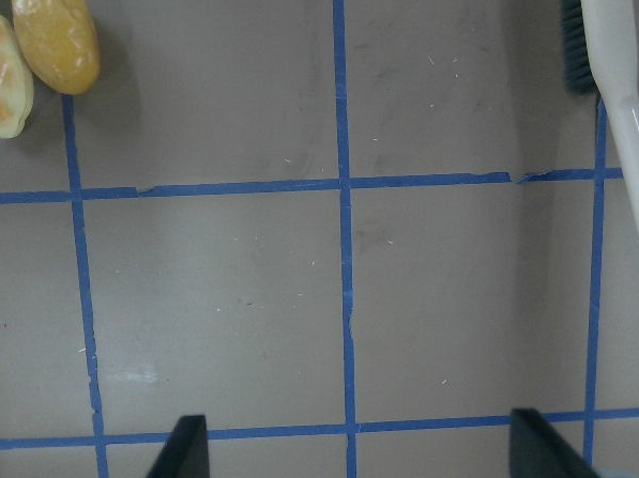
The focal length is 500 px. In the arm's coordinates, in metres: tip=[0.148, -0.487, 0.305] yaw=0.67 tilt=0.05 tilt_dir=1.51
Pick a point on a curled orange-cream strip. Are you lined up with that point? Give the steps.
Curled orange-cream strip: pixel (2, 114)
Going straight down, the gripper lands at: (323, 284)
Gap right in the picture ~ -0.257 m
Gap up in the picture ~ 0.154 m
Picture right, in the arm's axes = (cos(yaw), sin(yaw)) = (cos(0.67), sin(0.67)) = (0.784, 0.621)
Picture up, in the arm's axes = (-sin(yaw), cos(yaw)) = (-0.621, 0.784)
Move = gap right * picture right + gap up * picture up = -0.257 * (0.784, 0.621) + 0.154 * (-0.621, 0.784) = (-0.297, -0.039) m
Target = tip + move = (0.148, -0.487) + (-0.297, -0.039) = (-0.149, -0.526) m
Length of the move = sqrt((-0.297)**2 + (-0.039)**2) = 0.300 m
Lined up (within 0.02 m)? 0.300 >= 0.02, so no
